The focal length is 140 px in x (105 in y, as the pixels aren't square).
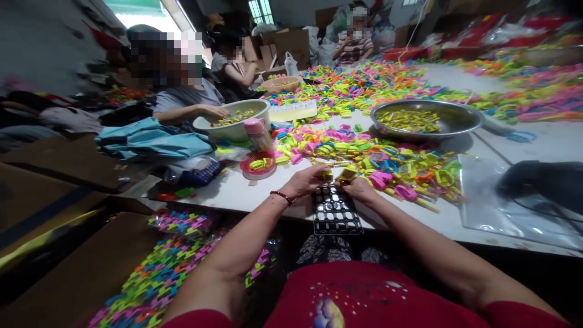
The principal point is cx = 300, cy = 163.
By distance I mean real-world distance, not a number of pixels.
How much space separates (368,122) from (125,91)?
3361 mm

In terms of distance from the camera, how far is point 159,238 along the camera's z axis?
610 millimetres

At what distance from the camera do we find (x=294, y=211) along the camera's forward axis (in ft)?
1.407

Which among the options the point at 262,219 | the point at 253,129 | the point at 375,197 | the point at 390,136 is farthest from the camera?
the point at 390,136

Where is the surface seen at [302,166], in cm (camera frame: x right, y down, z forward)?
(0.7, 1.4, 57.3)

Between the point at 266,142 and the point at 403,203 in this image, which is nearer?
the point at 403,203

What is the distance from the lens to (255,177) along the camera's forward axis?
0.553 m

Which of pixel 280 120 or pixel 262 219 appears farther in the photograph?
pixel 280 120

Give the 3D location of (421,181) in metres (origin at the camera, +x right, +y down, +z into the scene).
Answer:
(0.348, 0.068, 0.410)

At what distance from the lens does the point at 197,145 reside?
0.440m

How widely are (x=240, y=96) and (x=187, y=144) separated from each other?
122.8 centimetres

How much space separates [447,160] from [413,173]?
0.623 feet

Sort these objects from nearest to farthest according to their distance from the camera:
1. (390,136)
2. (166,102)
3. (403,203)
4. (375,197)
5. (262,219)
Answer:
1. (262,219)
2. (375,197)
3. (403,203)
4. (390,136)
5. (166,102)

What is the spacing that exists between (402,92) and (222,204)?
4.206ft

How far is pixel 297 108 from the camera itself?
86.8 cm

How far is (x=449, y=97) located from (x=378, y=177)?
0.824 meters

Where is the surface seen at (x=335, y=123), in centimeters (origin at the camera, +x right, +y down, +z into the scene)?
(19.5, -29.9, 80.1)

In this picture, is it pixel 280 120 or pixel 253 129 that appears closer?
pixel 253 129

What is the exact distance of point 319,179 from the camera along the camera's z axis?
1.277 ft

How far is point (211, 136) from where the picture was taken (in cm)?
65.2

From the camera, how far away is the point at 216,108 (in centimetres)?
67.8

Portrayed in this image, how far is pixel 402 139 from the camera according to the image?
54.4 centimetres

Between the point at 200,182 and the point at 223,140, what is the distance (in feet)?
0.769
